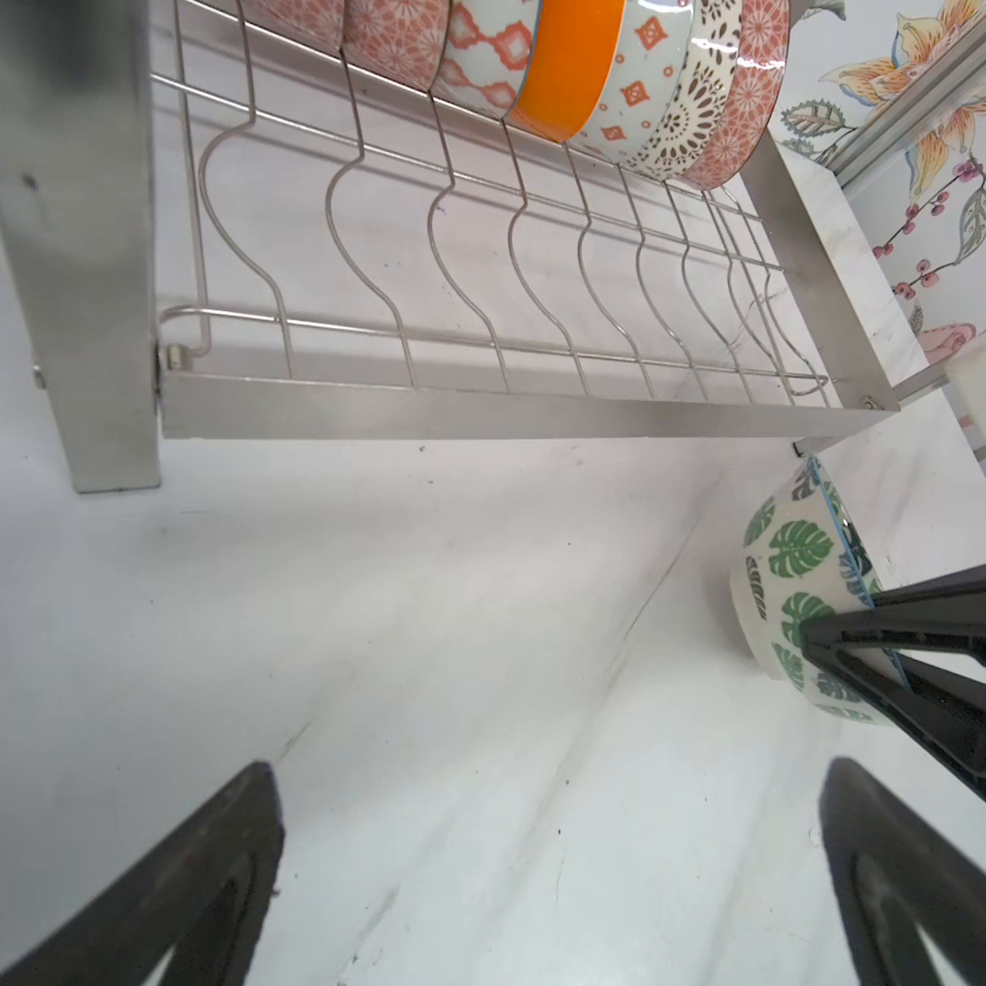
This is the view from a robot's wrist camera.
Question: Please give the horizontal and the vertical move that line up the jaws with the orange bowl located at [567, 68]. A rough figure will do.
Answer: 1 cm right; 13 cm up

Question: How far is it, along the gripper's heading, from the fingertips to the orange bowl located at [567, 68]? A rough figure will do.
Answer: ~22 cm

